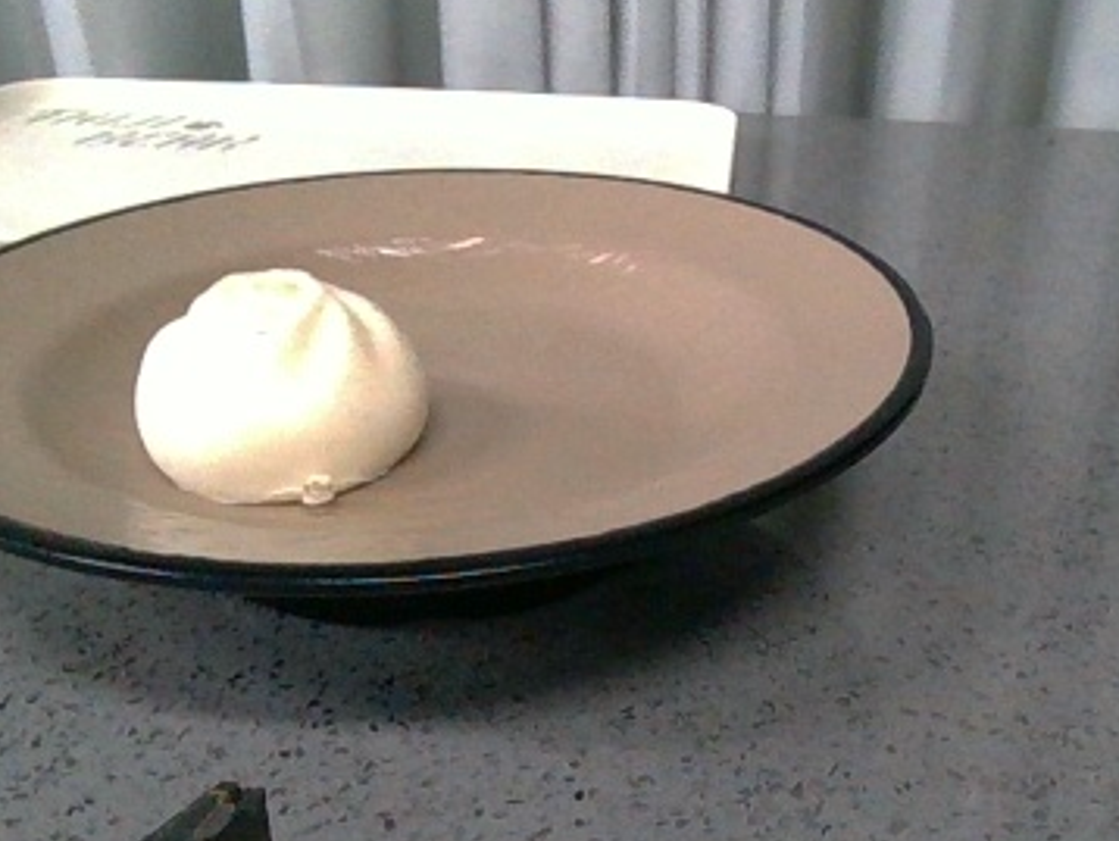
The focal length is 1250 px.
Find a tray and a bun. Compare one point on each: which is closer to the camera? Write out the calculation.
Tray: at (26, 167), depth ≈ 56.4 cm
Bun: at (279, 389), depth ≈ 23.1 cm
Depths: 23.1 < 56.4
Closer: bun
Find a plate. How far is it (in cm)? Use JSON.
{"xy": [679, 342], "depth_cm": 30.7}
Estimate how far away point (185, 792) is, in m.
0.207
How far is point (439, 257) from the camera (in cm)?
34.5
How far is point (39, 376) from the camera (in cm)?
26.2
